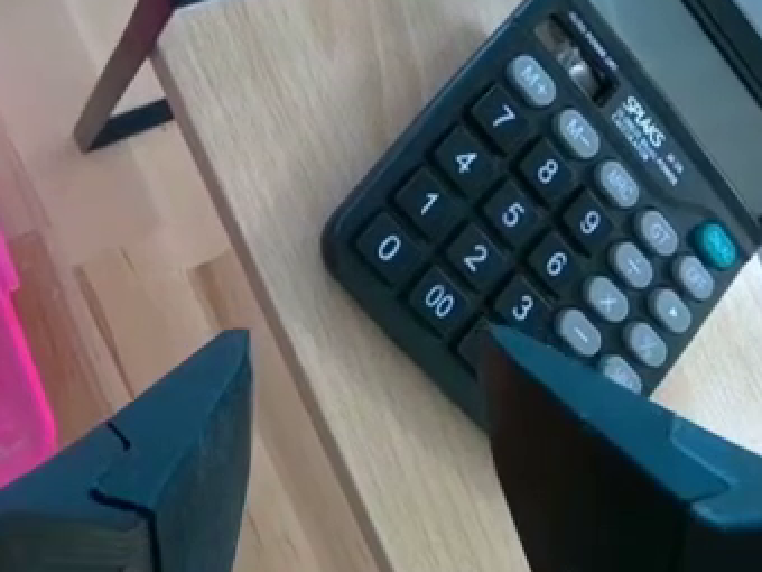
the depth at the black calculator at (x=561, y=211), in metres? Its depth is about 0.219 metres.
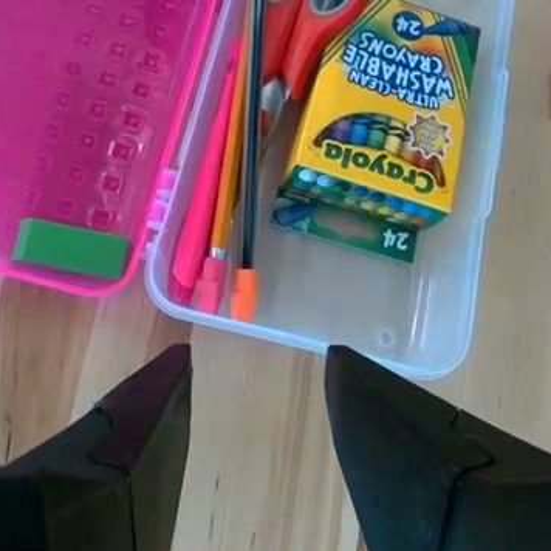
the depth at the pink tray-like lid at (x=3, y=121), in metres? Its depth is about 0.236 metres.
